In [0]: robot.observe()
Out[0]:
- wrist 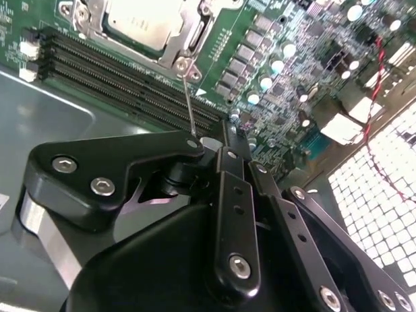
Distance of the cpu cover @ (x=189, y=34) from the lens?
6.7 in

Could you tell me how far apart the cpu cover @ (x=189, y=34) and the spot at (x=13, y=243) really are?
6.0 in

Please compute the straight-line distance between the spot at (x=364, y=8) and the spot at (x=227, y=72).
3.6 in

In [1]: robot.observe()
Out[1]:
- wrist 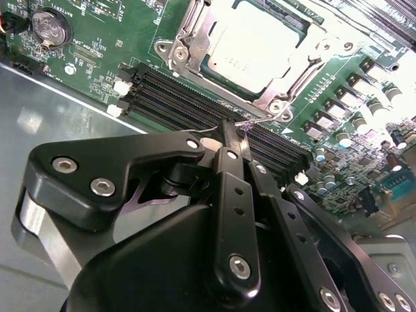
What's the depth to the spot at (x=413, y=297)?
6.3 in

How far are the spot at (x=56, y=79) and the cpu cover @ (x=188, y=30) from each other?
4.3 in

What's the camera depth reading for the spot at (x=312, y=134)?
7.3 in

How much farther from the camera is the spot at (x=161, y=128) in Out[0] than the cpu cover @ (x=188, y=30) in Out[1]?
2.9 in

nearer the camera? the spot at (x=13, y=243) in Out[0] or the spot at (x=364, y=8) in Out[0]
The spot at (x=13, y=243) in Out[0]

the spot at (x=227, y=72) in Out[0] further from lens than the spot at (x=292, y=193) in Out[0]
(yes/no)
Yes

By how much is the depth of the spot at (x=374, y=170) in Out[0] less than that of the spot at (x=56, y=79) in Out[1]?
1.2 in

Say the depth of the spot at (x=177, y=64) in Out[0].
7.2 in

